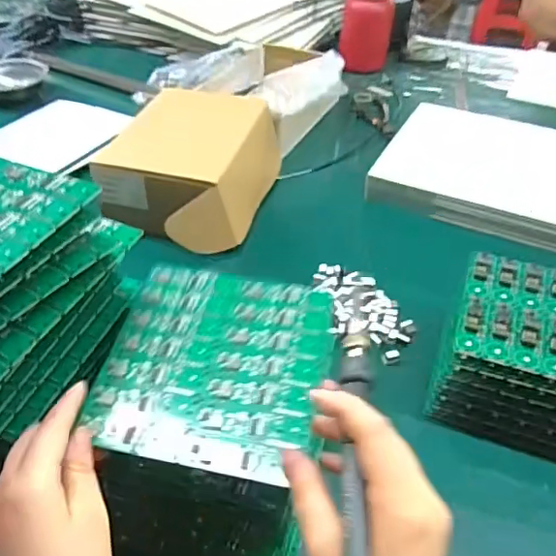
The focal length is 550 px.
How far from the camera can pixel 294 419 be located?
32.3 centimetres

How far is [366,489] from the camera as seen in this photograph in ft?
0.842

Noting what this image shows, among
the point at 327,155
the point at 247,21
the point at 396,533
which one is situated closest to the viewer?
the point at 396,533

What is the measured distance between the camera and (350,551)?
0.246 m

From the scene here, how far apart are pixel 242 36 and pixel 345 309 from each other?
611mm

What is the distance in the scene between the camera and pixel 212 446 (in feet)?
1.009

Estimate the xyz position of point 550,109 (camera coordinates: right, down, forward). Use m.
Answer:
(0.435, -0.268, 0.945)

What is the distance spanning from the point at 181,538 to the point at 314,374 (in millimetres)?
160

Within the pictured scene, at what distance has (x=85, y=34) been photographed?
111.3cm

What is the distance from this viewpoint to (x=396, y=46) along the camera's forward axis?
1085 millimetres

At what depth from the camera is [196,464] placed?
0.983ft

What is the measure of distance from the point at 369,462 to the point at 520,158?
1.988ft

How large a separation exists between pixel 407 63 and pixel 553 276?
725 mm

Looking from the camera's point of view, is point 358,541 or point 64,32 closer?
point 358,541

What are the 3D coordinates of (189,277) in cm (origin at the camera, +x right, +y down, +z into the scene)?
(-6.6, 0.0, 40.5)

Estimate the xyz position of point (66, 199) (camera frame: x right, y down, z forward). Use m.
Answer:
(-0.125, -0.046, 0.318)

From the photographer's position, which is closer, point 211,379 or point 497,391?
point 211,379

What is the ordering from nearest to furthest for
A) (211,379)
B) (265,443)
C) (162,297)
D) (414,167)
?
(265,443) → (211,379) → (162,297) → (414,167)

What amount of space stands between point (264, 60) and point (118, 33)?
35.5cm

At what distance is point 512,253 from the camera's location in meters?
0.715

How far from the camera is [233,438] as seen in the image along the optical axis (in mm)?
313

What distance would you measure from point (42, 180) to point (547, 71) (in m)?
0.990

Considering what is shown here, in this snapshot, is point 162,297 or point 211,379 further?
point 162,297
